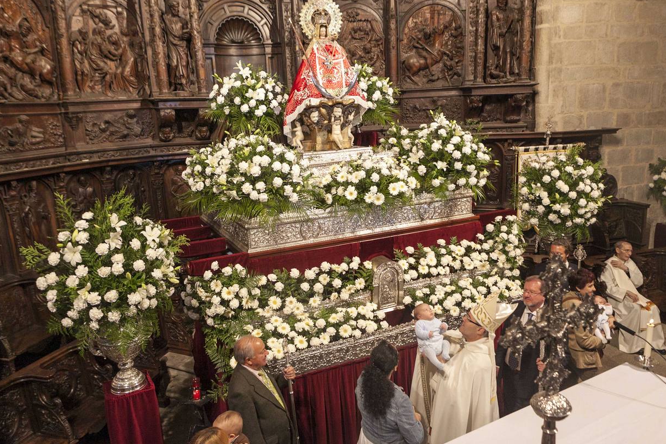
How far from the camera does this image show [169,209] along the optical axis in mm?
8719

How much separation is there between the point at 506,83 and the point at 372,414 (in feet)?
25.4

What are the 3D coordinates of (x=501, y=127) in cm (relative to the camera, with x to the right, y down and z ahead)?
(330, -186, 937)

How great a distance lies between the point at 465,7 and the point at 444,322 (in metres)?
6.93

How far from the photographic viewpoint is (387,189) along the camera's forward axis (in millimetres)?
5589

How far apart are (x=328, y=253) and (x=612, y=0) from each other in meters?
7.62

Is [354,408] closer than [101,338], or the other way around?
[101,338]

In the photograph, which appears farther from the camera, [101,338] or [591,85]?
[591,85]

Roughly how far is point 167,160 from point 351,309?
17.4ft

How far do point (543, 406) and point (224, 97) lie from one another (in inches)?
231

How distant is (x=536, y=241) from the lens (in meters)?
7.44

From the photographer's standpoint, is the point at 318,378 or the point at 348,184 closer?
the point at 318,378

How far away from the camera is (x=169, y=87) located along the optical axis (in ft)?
27.6

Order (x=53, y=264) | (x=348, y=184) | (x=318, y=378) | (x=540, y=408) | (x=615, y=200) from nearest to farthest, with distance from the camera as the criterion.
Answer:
1. (x=540, y=408)
2. (x=53, y=264)
3. (x=318, y=378)
4. (x=348, y=184)
5. (x=615, y=200)

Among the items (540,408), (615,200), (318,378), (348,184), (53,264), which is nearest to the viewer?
(540,408)

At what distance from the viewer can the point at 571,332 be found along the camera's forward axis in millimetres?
4442

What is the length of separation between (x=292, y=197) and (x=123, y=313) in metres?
2.10

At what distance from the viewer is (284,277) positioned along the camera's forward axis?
16.4 feet

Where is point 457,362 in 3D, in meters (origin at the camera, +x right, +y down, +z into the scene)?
(0.96, 1.08, 3.70)

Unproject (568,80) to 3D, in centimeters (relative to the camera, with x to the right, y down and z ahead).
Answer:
(443, -266, 898)

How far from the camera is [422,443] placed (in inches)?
156

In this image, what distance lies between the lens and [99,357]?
16.4 ft

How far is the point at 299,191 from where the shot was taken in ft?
17.4
